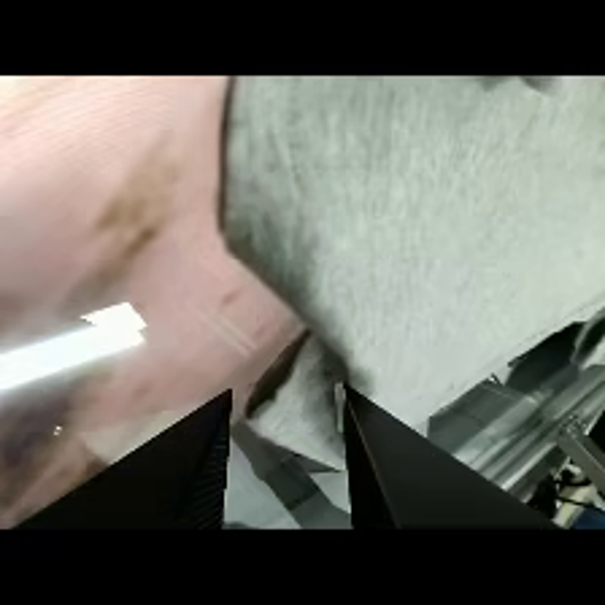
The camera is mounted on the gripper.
Tell me which of the spot at pixel column 544, row 363 and the spot at pixel column 452, row 487 is more distant from the lens.
The spot at pixel column 544, row 363

how far the spot at pixel column 474, row 419 from the spot at pixel column 544, row 363
9.1 cm

Check the photo: how much farther is the spot at pixel column 530, row 428 than the spot at pixel column 474, row 419?
11.3 cm

